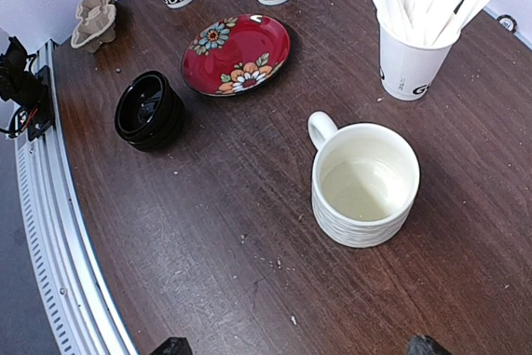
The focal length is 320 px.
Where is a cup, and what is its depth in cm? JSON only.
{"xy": [366, 168], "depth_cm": 30.8}
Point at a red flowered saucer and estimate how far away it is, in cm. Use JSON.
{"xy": [239, 51], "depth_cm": 41.8}
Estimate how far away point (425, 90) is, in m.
0.351
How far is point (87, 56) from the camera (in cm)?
49.5
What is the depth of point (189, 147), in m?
0.384
